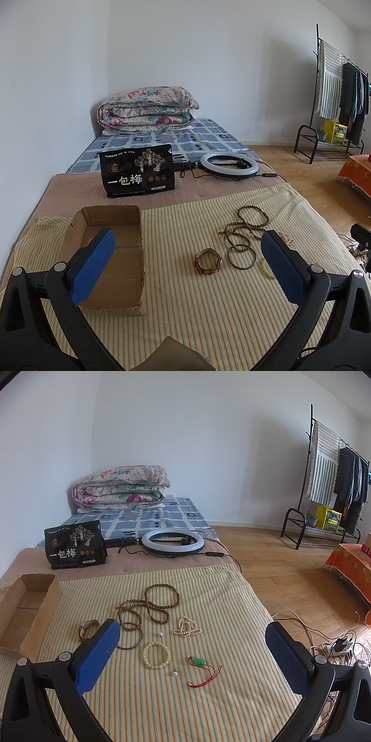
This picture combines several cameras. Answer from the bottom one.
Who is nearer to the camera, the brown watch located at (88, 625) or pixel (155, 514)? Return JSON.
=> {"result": "brown watch located at (88, 625)"}
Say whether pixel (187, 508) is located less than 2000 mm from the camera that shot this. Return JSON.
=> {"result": true}
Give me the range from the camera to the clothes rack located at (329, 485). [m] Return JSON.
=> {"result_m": 1.371}
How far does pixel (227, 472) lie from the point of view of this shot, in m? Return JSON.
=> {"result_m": 1.661}
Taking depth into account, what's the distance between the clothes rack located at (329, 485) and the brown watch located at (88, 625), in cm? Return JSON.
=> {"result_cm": 234.1}
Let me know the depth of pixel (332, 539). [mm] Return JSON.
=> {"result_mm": 2034}
